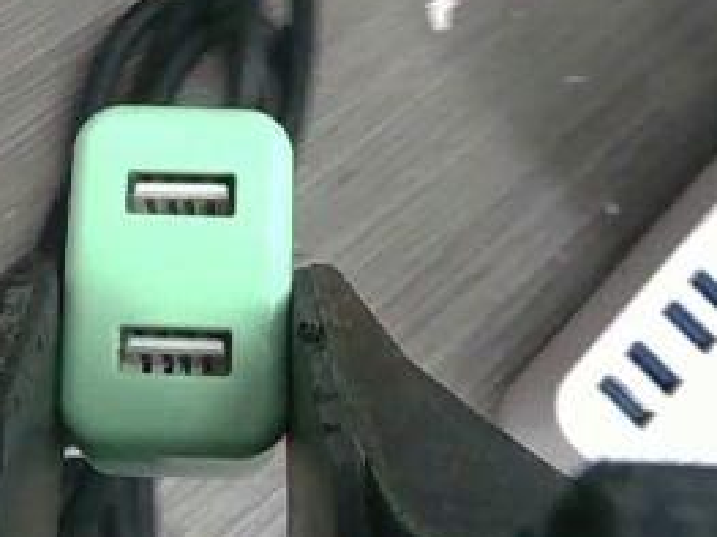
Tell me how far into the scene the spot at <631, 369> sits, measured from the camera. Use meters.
From the viewpoint of this photo, the spot at <631, 369> is 0.26 meters away.
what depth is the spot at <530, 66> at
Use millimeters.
From where the picture was taken, the spot at <530, 66> is about 297 millimeters away.
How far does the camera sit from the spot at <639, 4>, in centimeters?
From where the picture was taken, the spot at <639, 4> is about 31 centimeters away.
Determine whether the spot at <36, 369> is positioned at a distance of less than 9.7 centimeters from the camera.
no
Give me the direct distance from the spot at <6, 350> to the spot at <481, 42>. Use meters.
The distance of the spot at <6, 350> from the spot at <481, 42> is about 0.20 meters.
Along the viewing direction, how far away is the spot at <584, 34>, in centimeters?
Along the camera's viewing axis, the spot at <584, 34> is 30 centimeters out.
